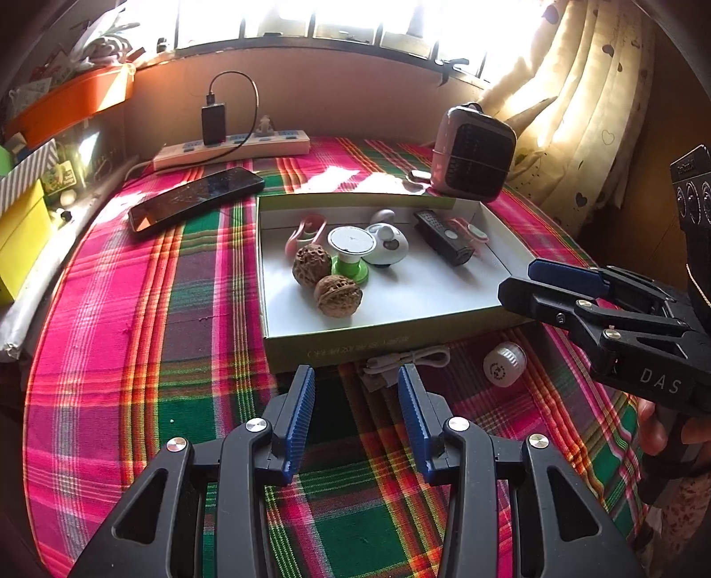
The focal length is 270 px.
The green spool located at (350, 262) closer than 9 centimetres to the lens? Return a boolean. False
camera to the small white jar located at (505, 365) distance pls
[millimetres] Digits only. 150
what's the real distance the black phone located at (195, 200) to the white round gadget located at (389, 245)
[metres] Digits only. 0.205
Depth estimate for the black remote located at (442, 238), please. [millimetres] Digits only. 229
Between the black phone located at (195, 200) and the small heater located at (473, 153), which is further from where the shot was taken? small heater
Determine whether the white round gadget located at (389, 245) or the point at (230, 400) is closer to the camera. point at (230, 400)
